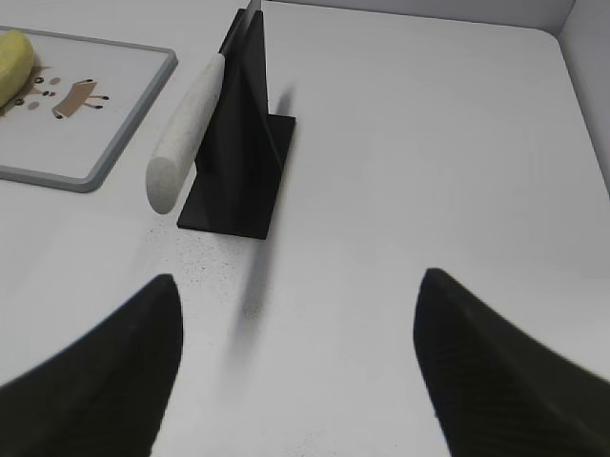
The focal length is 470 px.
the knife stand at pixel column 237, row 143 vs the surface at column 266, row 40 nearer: The knife stand at pixel column 237, row 143
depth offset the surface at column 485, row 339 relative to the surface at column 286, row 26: -520 millimeters
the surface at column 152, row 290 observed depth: 105 millimeters
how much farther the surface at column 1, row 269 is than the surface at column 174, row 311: 264 millimeters
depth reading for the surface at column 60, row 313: 353 millimeters
